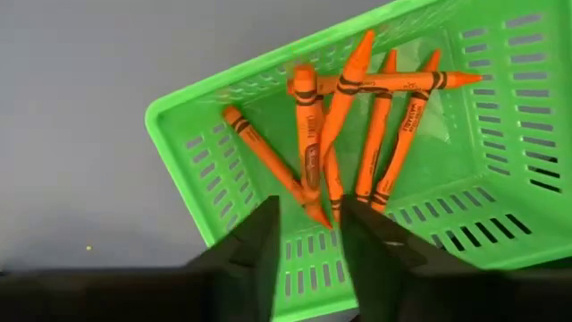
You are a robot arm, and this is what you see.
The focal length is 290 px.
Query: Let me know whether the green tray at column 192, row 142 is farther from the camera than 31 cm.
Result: no
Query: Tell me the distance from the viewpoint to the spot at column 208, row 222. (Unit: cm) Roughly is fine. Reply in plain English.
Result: It's roughly 12 cm from the lens.
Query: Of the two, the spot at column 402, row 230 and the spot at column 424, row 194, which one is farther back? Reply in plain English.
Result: The spot at column 424, row 194 is further.
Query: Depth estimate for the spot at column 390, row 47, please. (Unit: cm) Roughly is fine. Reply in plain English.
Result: About 15 cm.
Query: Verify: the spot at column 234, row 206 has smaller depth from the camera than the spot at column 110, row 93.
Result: yes
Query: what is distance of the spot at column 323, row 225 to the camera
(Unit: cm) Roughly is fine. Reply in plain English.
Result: It's roughly 18 cm from the lens.
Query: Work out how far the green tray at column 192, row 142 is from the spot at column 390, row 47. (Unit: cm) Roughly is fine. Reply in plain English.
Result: About 11 cm.
